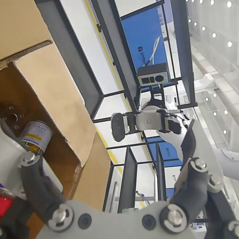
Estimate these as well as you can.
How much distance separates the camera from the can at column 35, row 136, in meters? 0.326 m
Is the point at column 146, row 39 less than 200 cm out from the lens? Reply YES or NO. NO
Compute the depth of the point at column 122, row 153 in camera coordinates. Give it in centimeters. 260.8 cm
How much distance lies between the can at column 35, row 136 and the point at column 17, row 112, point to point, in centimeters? 6.9 cm
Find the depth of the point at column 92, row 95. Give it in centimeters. 117.5 cm
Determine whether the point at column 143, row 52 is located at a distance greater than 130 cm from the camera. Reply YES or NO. YES
